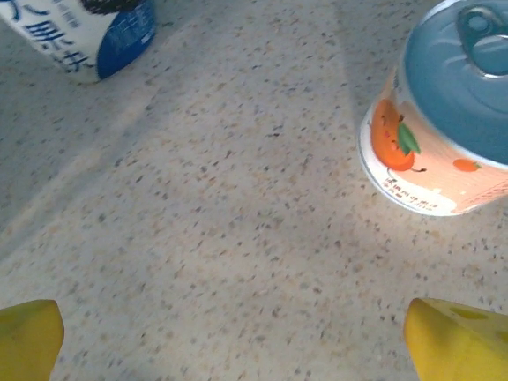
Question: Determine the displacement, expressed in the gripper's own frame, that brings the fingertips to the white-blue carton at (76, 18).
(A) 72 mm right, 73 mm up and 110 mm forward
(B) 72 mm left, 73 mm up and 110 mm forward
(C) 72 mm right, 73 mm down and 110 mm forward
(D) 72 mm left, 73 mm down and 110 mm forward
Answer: B

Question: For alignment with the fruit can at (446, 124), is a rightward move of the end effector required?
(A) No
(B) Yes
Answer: B

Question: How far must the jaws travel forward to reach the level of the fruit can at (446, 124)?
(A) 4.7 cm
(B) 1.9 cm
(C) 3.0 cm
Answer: A

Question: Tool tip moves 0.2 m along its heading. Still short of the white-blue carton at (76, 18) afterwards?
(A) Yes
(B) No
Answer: B

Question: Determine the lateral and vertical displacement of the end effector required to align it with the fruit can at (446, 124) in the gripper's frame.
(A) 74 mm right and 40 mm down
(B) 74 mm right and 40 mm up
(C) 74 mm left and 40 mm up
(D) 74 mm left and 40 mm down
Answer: B

